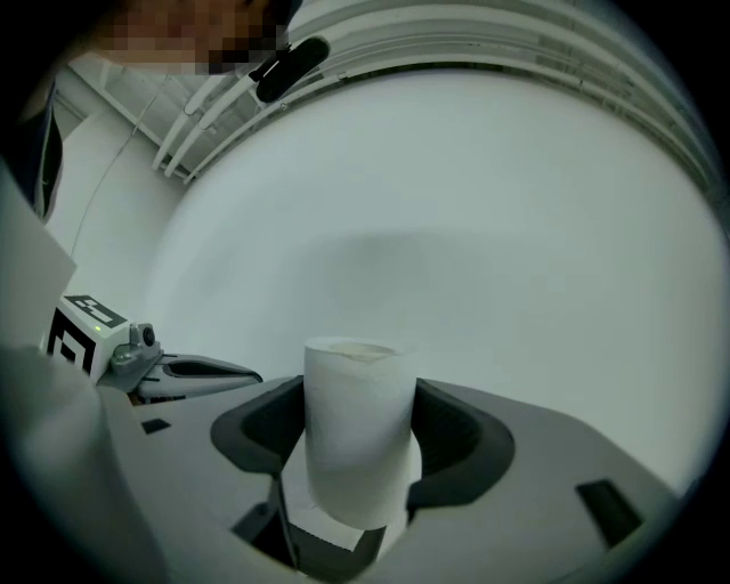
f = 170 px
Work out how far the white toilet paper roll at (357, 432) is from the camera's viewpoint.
About 6.3 centimetres

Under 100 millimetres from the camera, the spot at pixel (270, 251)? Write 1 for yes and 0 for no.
0

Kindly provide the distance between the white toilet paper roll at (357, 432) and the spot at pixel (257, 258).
About 30.2 centimetres

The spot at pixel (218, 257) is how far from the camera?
About 32.7 centimetres

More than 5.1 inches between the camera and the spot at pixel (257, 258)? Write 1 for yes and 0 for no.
1

